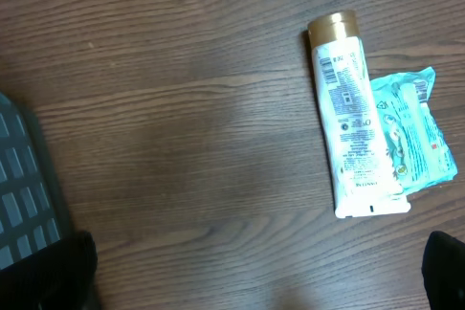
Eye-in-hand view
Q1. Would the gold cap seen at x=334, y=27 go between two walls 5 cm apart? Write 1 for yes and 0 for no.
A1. 1

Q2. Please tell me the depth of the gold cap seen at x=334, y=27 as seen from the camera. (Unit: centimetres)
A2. Depth: 29.3 cm.

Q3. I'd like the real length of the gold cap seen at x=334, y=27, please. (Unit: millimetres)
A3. About 46 mm.

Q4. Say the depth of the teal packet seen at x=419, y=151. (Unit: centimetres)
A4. I'd say 31.8 cm.

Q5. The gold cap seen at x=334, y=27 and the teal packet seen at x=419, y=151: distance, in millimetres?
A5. I get 154 mm.

